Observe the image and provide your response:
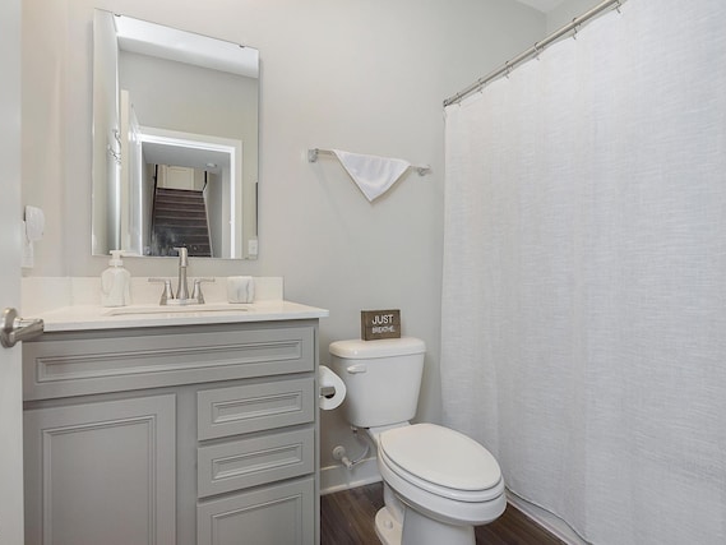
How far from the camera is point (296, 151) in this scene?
170cm

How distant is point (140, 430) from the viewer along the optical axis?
1.00 metres

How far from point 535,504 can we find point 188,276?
172 centimetres

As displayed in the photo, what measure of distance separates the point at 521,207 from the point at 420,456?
105 centimetres

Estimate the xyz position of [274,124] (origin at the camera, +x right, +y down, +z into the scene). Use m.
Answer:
(-0.40, -0.66, 1.65)

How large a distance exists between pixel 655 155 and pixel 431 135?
43.0 inches

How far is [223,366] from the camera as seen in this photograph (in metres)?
1.10

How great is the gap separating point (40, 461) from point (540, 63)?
6.73ft

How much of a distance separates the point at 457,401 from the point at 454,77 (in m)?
1.73

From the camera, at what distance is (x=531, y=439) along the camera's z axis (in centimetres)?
154

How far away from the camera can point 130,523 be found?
99 cm

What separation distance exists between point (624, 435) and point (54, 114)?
2167mm

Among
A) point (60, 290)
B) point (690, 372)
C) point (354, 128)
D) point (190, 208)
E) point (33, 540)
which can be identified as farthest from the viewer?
point (354, 128)

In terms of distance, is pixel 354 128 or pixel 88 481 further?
pixel 354 128

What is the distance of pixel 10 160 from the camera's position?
0.62m

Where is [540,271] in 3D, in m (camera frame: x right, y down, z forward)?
(0.70, -0.01, 1.50)

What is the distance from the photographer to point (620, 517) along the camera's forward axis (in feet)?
4.01

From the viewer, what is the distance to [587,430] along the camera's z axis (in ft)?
4.29

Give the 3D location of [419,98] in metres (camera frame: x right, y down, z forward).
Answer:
(0.29, -0.92, 1.98)

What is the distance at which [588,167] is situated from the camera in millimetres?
1313

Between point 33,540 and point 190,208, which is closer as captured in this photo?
point 33,540

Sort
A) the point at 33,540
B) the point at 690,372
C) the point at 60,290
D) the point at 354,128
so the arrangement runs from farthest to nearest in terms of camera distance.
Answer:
1. the point at 354,128
2. the point at 60,290
3. the point at 690,372
4. the point at 33,540

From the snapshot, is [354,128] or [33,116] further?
[354,128]
